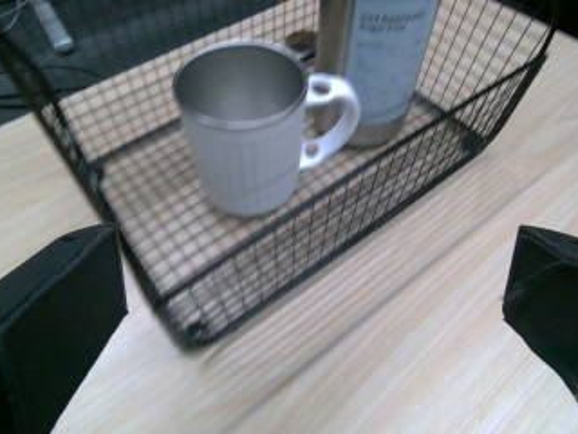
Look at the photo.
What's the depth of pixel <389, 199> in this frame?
roughly 0.332 metres

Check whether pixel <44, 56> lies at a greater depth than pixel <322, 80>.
yes

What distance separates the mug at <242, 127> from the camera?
roughly 0.237 metres

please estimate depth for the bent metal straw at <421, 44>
I'd need a view that shows the bent metal straw, and this one doesn't.

